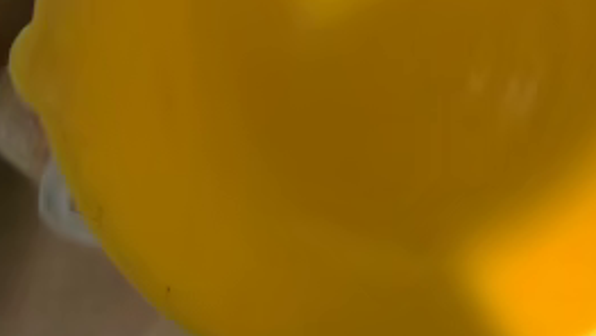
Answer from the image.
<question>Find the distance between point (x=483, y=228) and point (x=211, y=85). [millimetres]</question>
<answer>39mm.</answer>
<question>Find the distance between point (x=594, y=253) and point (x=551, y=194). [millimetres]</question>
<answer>9mm.</answer>
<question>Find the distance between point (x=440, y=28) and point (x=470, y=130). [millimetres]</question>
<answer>14mm.</answer>
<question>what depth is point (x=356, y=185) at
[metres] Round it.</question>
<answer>0.09m.</answer>
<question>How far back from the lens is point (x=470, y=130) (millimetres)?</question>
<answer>94mm.</answer>
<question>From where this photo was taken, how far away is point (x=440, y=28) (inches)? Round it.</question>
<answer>4in.</answer>
